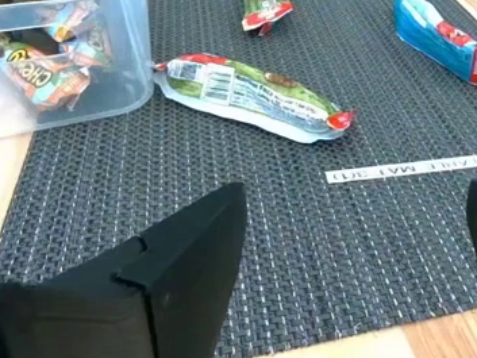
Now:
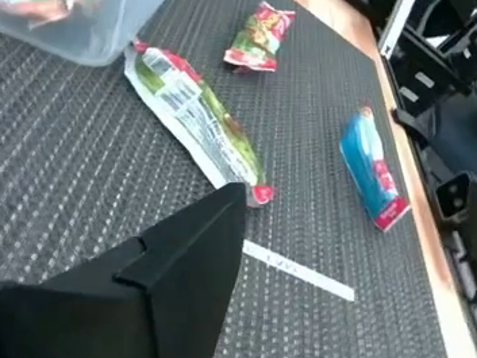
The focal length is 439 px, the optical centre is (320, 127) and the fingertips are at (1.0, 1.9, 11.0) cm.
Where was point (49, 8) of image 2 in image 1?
[73, 85]
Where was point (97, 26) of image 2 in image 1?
[123, 73]
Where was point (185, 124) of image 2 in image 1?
[241, 105]
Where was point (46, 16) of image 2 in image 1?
[76, 92]
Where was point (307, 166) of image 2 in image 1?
[376, 73]
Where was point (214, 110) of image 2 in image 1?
[253, 77]
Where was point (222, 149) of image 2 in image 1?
[281, 105]
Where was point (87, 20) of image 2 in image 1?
[111, 75]
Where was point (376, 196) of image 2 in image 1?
[457, 58]
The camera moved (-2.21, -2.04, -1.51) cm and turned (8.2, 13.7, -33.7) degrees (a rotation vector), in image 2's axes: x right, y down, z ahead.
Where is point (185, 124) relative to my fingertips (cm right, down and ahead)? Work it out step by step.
In image 1: (241, 105)
Lens distortion: small
With the camera's turn undone = (241, 105) rotated by (-8.2, -13.7, 33.7) degrees = (142, 91)
Disparity in x = 142 - 185 = -43 px
Pixels from centre = 142 - 320 = -178 px
Depth = (focal length × move right - pixels from centre × move ahead) / disparity = (439 × (-2.21) - (-178) × (-1.51)) / (-43) = (-970.19 - 268.78) / (-43) = -1238.97 / (-43) = 28.8 cm
Right of the camera = (x - centre x) × depth / focal length = (185 - 320) × 28.8 / 439 = -8.9 cm
Down from the camera = (y - centre y) × depth / focal length = (124 - 127) × 28.8 / 439 = -0.2 cm
From the fingertips = (right, down, depth) - fingertips = (-8.9, -0.2, 28.8) - (1.0, 1.9, 11.0) = (-9.9, -2.1, 17.8) cm
Between the fingers? no
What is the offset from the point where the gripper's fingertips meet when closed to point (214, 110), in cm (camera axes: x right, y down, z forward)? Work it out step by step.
In image 1: (253, 77)
Lens distortion: small
With the camera's turn undone = (253, 77) rotated by (-8.2, -13.7, 33.7) degrees = (171, 75)
Disparity in x = 171 - 214 = -43 px
Pixels from centre = 171 - 320 = -149 px
Depth = (focal length × move right - pixels from centre × move ahead) / disparity = (439 × (-2.21) - (-149) × (-1.51)) / (-43) = (-970.19 - 224.99) / (-43) = -1195.18 / (-43) = 27.8 cm
Right of the camera = (x - centre x) × depth / focal length = (214 - 320) × 27.8 / 439 = -6.7 cm
Down from the camera = (y - centre y) × depth / focal length = (110 - 127) × 27.8 / 439 = -1.1 cm
From the fingertips = (right, down, depth) - fingertips = (-6.7, -1.1, 27.8) - (1.0, 1.9, 11.0) = (-7.7, -3.0, 16.8) cm
Between the fingers? no
